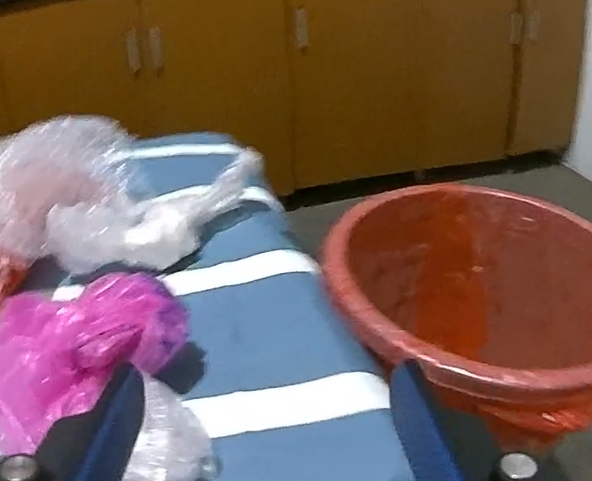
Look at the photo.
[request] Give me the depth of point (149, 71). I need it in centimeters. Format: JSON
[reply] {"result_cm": 115.2}
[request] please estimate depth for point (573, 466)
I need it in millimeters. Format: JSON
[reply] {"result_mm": 673}
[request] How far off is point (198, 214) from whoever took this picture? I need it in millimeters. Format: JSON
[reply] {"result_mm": 387}
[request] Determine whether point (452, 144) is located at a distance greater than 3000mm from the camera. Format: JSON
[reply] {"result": false}
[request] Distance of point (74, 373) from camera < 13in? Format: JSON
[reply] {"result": true}
